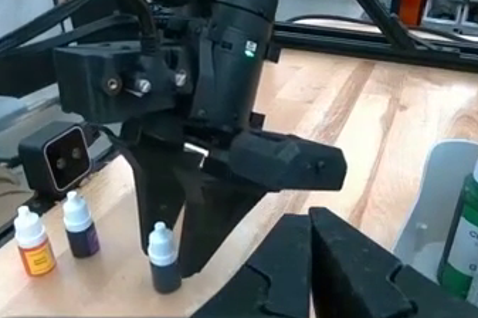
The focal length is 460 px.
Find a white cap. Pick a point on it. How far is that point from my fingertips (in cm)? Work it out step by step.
Where the fingertips would meet: pixel (308, 224), depth: about 10.9 cm
White cap: pixel (162, 240), depth: about 27.8 cm
Forward = object depth - fingertip depth = 27.8 - 10.9 = 16.9 cm
Right of the fingertips: about -7.2 cm
Down from the fingertips: about 3.9 cm
Total distance = sqrt(forward^2 + right^2 + down^2) = sqrt(16.9^2 + (-7.2)^2 + 3.9^2) = 18.8 cm
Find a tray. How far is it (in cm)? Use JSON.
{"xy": [417, 249], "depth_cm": 30.4}
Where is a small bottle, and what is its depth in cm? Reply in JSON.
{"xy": [31, 240], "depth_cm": 28.9}
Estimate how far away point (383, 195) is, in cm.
38.3
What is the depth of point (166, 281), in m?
0.287
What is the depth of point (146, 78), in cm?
20.9
